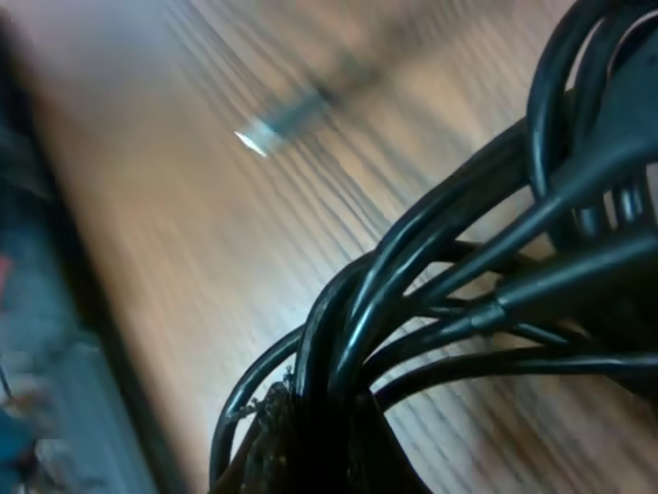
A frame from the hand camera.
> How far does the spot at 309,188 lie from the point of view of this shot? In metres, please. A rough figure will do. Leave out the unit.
0.18
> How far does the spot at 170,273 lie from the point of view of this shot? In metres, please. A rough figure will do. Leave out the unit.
0.23
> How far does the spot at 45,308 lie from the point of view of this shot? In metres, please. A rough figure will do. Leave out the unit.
0.24
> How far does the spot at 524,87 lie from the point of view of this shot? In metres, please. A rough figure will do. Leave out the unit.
0.14
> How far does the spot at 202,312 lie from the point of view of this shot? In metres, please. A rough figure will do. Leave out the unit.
0.22
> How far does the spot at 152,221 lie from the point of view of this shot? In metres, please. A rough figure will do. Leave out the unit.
0.23
